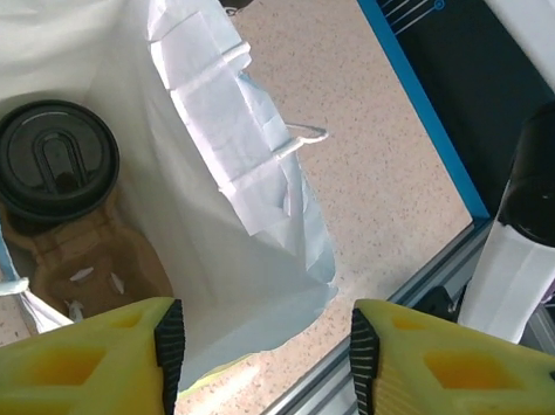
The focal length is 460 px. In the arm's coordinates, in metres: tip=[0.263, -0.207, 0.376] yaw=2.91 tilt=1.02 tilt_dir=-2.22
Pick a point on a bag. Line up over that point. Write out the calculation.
Bag: at (224, 166)
Going straight down, the gripper lands at: (29, 344)
Gap right in the image ≈ 0.060 m
Gap up in the image ≈ 0.095 m
Image right, in the arm's axes = (cos(yaw), sin(yaw)) = (cos(2.91), sin(2.91)) = (-0.973, 0.230)
Image up, in the arm's axes = (-sin(yaw), cos(yaw)) = (-0.230, -0.973)
Move = gap right × image right + gap up × image up = 0.060 × (-0.973, 0.230) + 0.095 × (-0.230, -0.973) = (-0.080, -0.079) m
New position = tip + move = (0.263, -0.207) + (-0.080, -0.079) = (0.183, -0.286) m
Length of the move = √((-0.080)² + (-0.079)²) = 0.112 m
Lined up before moving (within 0.02 m)? 0.112 ≥ 0.02, so no
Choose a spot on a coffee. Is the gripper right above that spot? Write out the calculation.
Coffee: at (54, 160)
Going straight down, the gripper lands at: (29, 344)
Gap right in the image ≈ -0.023 m (measured parallel to the ground, though from here the point appears right of the landing spot)
Gap up in the image ≈ 0.114 m
Image right, in the arm's axes = (cos(yaw), sin(yaw)) = (cos(2.91), sin(2.91)) = (-0.973, 0.230)
Image up, in the arm's axes = (-sin(yaw), cos(yaw)) = (-0.230, -0.973)
Move = gap right × image right + gap up × image up = -0.023 × (-0.973, 0.230) + 0.114 × (-0.230, -0.973) = (-0.004, -0.116) m
New position = tip + move = (0.263, -0.207) + (-0.004, -0.116) = (0.259, -0.323) m
Length of the move = √((-0.004)² + (-0.116)²) = 0.116 m
Lined up (within 0.02 m)? 0.116 ≥ 0.02, so no
